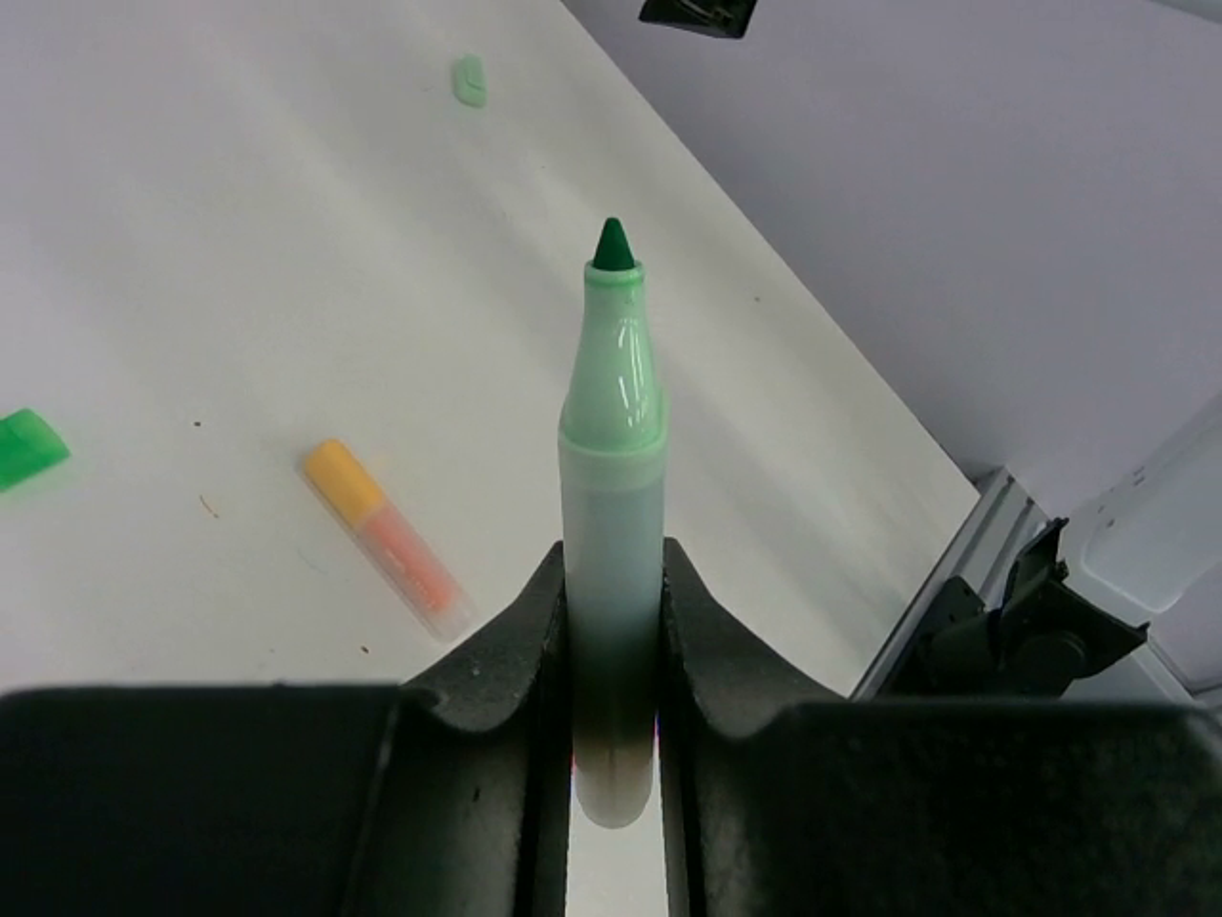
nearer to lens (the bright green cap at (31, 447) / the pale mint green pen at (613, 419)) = the pale mint green pen
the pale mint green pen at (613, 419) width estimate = 0.5 inches
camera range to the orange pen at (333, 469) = 14.5 inches
